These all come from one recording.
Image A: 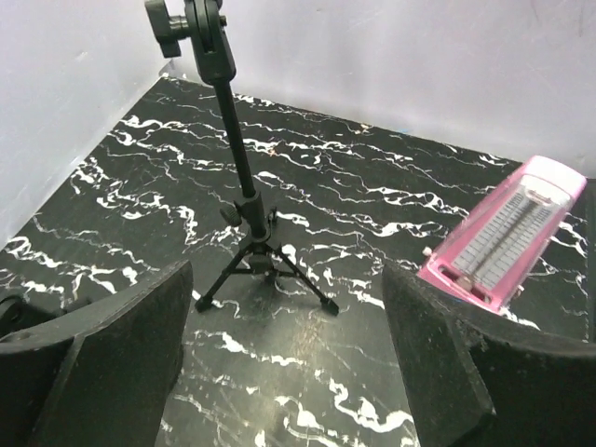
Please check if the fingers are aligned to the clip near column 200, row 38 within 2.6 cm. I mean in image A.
no
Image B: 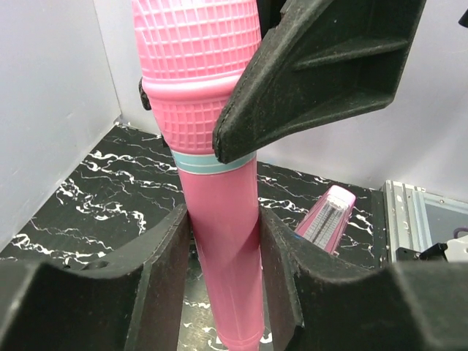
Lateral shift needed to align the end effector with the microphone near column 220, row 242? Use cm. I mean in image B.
0.2 cm left
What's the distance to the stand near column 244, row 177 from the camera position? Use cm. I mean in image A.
28.4 cm
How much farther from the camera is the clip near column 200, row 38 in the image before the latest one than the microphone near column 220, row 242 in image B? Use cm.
5.2 cm
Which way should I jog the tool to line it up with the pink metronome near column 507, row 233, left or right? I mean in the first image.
right
